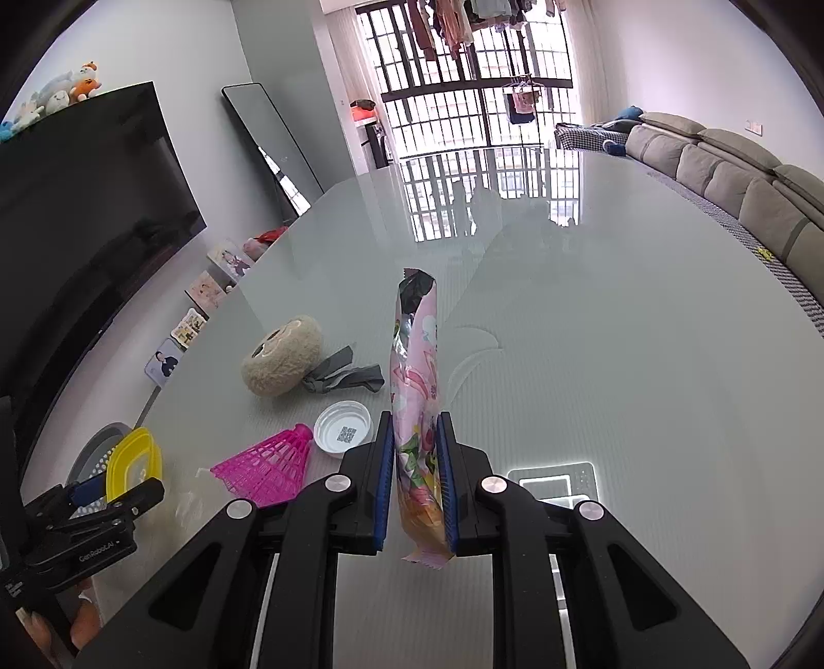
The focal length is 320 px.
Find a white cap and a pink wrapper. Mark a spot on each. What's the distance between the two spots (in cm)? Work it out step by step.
White cap: pixel (343, 426), depth ≈ 20.6 cm
Pink wrapper: pixel (417, 371), depth ≈ 11.4 cm
Difference in the image plane ≈ 6.5 cm
Depth difference = 20.6 - 11.4 = 9.2 cm
Distance = √(difference in the image plane² + depth difference²) = √(6.5² + 9.2²) = 11.3 cm
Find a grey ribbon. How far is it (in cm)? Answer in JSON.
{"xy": [345, 379], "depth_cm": 22.1}
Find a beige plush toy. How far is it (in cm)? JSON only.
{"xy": [282, 355], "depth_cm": 20.8}
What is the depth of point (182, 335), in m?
0.980
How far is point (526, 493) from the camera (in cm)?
7.1
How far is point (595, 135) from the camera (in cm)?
186.2
